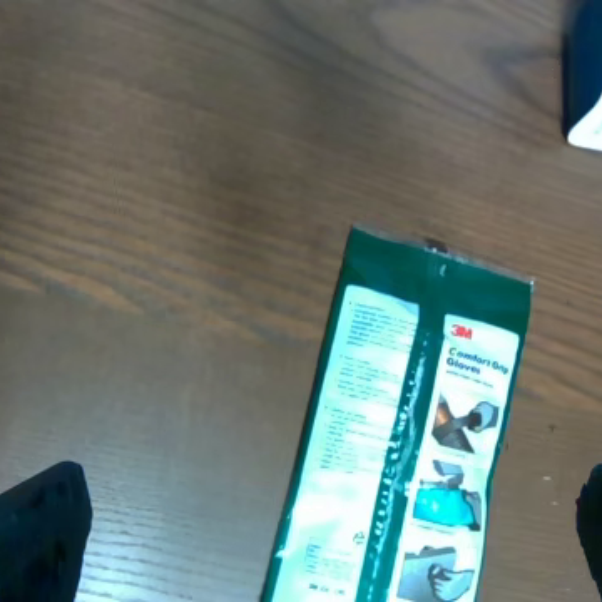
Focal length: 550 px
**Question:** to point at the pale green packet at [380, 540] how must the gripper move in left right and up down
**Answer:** Right: 1.2in / down: 8.3in

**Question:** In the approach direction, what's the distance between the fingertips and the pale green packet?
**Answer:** Approx. 6.6in

